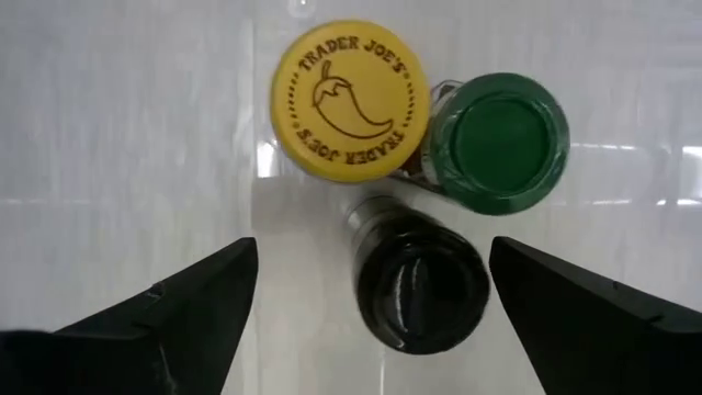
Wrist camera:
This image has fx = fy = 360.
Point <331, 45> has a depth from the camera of 0.107 m.
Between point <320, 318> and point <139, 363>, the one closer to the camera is point <139, 363>.
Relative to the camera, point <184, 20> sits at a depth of 0.204 m.
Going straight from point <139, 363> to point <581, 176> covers 0.254 m.
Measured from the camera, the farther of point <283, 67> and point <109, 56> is point <109, 56>.
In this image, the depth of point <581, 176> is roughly 0.228 m.
